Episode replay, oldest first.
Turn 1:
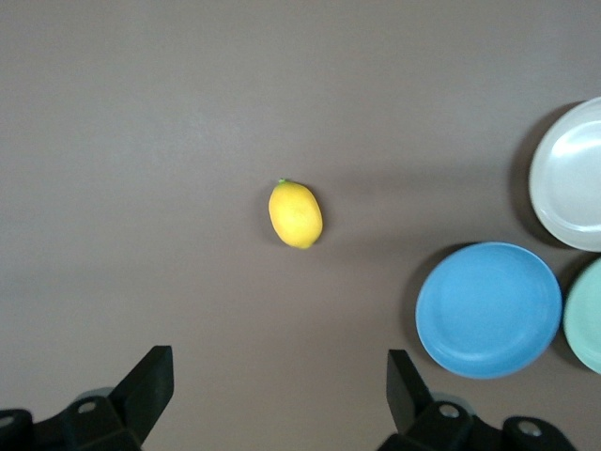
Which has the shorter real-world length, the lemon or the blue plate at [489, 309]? lemon
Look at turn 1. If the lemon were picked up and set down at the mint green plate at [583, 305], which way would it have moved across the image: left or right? right
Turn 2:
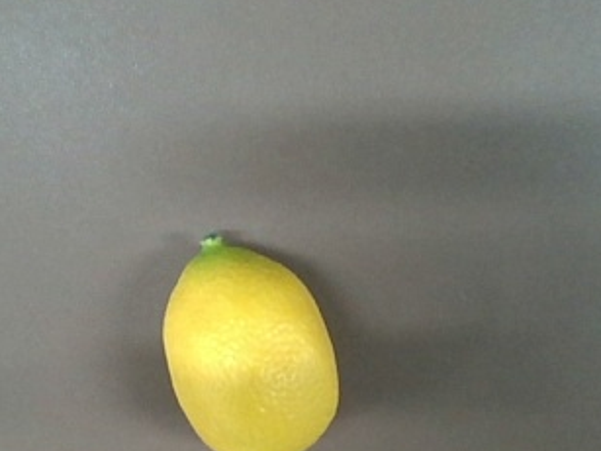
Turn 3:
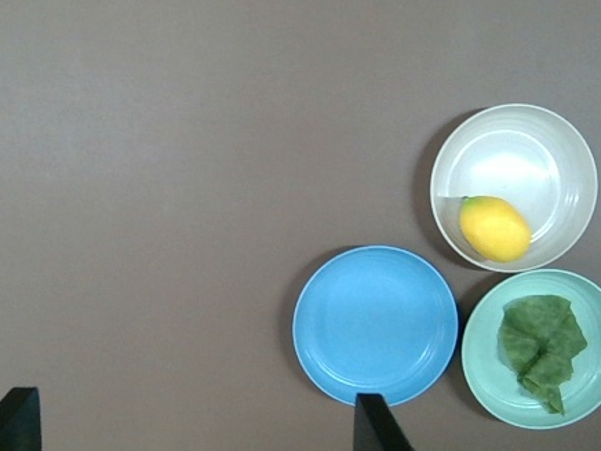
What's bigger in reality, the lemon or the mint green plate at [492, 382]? mint green plate
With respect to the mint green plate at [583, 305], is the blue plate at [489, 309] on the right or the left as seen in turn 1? left
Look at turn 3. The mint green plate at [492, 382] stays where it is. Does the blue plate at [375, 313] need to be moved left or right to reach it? right
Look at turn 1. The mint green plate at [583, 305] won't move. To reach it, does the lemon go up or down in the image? down
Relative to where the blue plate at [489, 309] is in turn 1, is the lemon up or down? up
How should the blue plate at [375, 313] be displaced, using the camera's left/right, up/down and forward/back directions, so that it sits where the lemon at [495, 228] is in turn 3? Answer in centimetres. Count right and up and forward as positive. (11.4, 10.6, -6.9)
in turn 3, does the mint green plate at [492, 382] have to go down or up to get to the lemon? up
